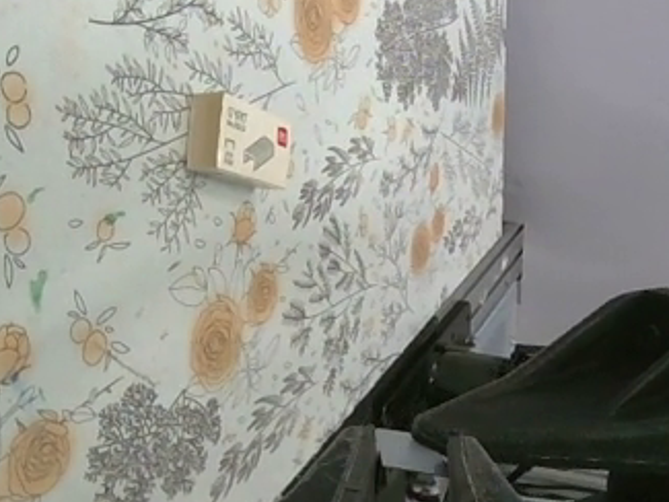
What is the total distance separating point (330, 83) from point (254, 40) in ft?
0.250

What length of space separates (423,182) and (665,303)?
40.0cm

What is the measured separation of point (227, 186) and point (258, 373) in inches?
3.77

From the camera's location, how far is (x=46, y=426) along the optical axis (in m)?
0.277

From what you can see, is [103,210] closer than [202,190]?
Yes

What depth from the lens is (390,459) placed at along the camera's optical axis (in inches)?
5.76

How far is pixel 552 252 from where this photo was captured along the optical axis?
33.69 inches

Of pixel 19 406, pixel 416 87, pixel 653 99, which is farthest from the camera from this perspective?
pixel 653 99

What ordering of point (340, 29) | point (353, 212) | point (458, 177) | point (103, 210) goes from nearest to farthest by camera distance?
point (103, 210) → point (340, 29) → point (353, 212) → point (458, 177)

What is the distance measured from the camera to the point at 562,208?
0.831 meters

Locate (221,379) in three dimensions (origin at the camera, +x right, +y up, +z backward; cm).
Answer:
(-5.1, -5.9, -37.1)

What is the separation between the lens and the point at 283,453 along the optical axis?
43.0cm

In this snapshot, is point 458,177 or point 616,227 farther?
point 616,227

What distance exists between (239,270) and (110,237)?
8.7 cm

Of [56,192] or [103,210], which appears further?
[103,210]

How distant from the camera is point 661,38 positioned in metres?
0.734

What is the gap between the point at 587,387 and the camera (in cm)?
17.1

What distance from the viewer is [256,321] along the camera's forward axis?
394 mm

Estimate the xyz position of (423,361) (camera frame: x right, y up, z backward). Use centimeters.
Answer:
(6.7, -8.3, -60.4)

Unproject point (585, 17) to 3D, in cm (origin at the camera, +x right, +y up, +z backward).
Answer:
(23.4, 21.6, -75.7)

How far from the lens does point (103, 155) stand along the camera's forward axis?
0.965 ft

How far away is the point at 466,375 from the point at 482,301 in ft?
0.547

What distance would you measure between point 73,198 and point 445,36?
387 mm
